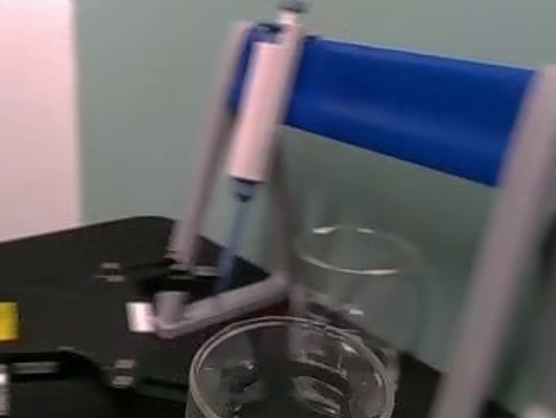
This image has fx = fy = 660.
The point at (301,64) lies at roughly forty-nine centimetres from the camera.
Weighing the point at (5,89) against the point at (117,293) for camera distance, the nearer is the point at (117,293).
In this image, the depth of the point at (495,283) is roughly thirty-seven centimetres.
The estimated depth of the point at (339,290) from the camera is forty-seven centimetres.
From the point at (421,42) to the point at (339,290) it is twenty-one centimetres.
